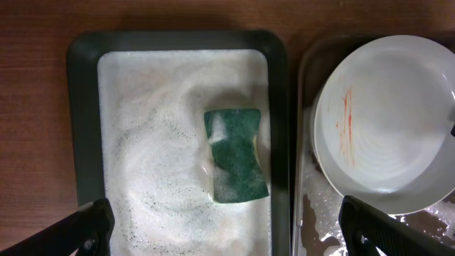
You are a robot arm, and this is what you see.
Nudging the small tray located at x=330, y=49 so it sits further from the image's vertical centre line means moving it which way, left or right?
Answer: Right.
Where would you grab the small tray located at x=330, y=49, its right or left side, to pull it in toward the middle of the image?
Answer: Left.
